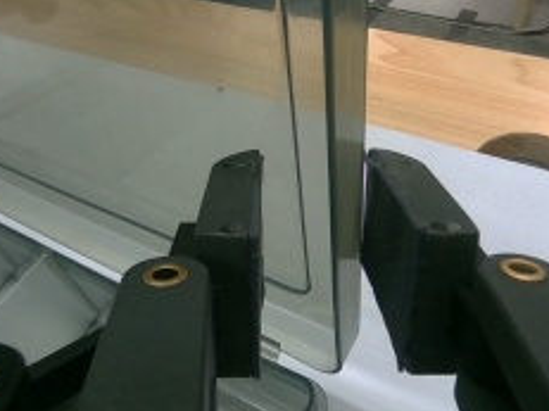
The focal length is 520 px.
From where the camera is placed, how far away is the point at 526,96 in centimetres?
26.3

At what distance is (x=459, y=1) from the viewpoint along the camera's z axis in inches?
59.79

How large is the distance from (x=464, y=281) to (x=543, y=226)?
12.8 cm

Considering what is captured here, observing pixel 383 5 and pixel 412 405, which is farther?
pixel 383 5

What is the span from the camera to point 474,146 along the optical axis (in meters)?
0.25

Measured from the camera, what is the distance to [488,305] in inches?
2.78

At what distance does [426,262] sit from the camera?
0.261 ft

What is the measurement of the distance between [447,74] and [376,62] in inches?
1.62

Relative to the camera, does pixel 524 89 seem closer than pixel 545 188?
No

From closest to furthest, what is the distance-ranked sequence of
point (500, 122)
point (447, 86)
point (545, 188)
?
point (545, 188) → point (500, 122) → point (447, 86)

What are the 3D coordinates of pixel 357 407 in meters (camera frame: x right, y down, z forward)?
(0.026, 0.063, 0.160)

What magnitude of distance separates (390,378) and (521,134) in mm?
148

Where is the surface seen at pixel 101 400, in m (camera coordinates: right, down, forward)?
(-0.018, 0.020, 0.053)

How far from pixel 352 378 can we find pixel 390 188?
9.3 centimetres

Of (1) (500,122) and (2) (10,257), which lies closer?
(2) (10,257)

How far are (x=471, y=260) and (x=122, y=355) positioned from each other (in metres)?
0.05

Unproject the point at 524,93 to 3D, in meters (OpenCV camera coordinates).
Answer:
(0.128, -0.058, 0.264)

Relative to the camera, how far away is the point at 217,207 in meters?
0.09

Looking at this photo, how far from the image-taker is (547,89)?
0.26 m

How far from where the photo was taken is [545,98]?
0.851 feet

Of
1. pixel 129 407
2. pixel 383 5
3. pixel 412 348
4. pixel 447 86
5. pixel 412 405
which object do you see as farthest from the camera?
pixel 383 5

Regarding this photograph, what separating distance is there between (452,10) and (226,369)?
1620 mm

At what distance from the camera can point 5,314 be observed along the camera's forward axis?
0.20m
